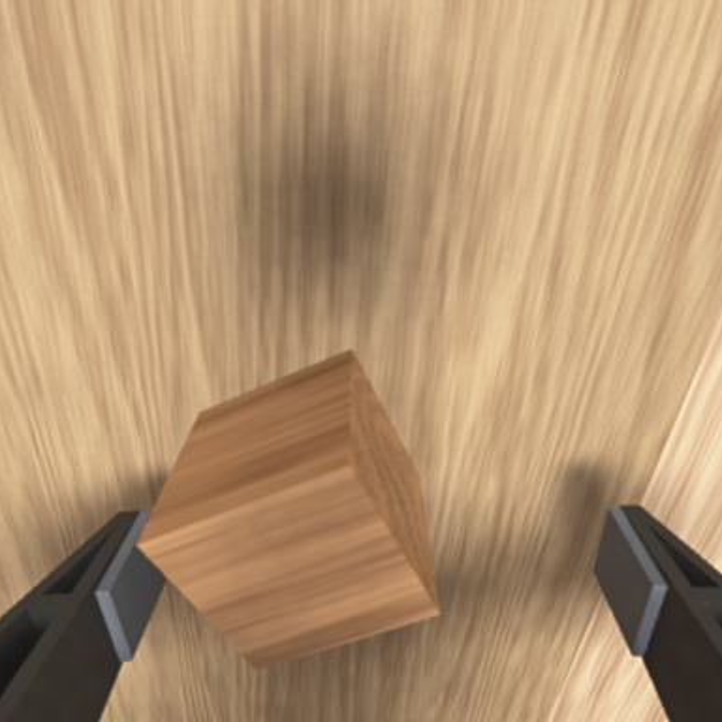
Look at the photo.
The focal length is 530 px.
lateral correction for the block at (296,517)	left
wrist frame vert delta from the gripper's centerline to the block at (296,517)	up by 0.9 inches
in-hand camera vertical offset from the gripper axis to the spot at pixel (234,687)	down by 3.3 inches
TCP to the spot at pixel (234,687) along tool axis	0.9 inches
